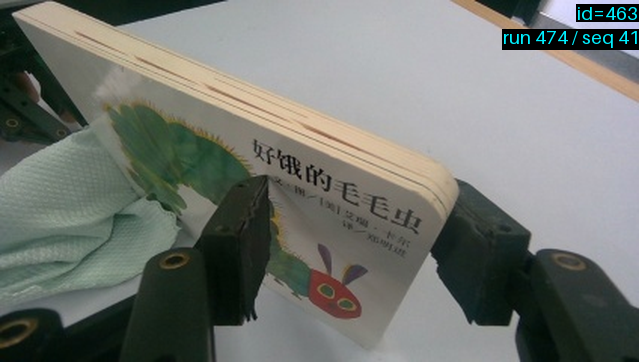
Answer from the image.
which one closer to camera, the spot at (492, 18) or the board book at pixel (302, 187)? board book at pixel (302, 187)
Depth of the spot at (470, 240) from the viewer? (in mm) 74
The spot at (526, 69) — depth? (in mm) 325
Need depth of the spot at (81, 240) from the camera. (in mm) 192
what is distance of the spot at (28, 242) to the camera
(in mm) 180
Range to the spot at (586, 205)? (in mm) 222
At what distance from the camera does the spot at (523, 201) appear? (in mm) 224
